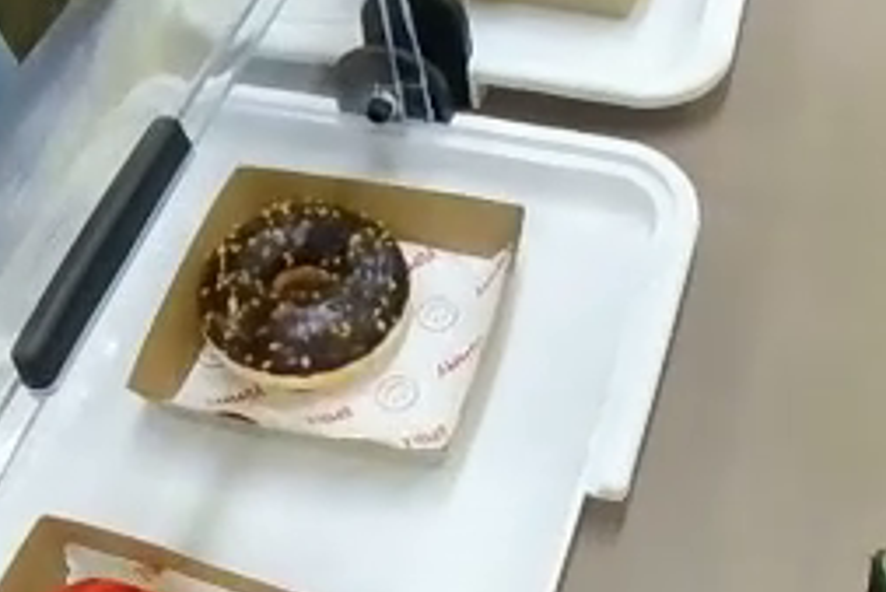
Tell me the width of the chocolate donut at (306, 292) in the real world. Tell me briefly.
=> The chocolate donut at (306, 292) is approximately 3.5 in in width.
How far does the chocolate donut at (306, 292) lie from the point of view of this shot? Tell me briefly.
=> The camera is separated from the chocolate donut at (306, 292) by 21.3 in.
